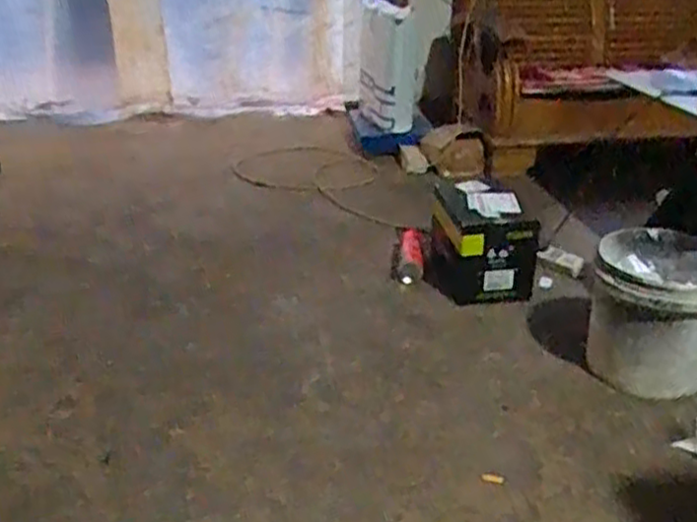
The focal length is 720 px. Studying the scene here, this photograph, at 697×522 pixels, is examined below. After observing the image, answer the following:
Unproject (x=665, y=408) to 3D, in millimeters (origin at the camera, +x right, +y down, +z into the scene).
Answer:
(586, 272, 1348)

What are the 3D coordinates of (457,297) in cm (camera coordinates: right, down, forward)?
(26.1, 8.8, 173.0)

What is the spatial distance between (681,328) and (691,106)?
0.71 metres

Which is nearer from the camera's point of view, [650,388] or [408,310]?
[650,388]

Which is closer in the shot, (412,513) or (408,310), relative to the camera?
(412,513)

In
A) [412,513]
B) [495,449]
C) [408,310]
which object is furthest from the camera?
[408,310]

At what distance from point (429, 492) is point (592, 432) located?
0.34 metres

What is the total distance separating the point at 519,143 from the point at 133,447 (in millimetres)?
1697

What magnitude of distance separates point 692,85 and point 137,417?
150.6 cm

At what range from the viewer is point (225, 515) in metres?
1.15

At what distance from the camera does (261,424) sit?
1364 millimetres

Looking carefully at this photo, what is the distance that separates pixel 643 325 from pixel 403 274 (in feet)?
2.08

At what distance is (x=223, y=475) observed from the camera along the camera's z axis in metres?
1.23

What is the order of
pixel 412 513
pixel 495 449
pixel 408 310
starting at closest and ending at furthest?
pixel 412 513 → pixel 495 449 → pixel 408 310

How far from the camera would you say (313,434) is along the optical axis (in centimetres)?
133.9

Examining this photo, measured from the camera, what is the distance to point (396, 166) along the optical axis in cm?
256.5

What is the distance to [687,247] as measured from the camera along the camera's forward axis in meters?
1.44

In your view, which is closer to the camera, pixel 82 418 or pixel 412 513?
pixel 412 513

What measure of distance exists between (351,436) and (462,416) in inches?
8.77

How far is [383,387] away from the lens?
147.6cm

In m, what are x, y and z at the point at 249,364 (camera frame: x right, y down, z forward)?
(-0.208, 0.220, 1.525)

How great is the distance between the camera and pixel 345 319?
1.67 meters

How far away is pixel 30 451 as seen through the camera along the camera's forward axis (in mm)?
1236
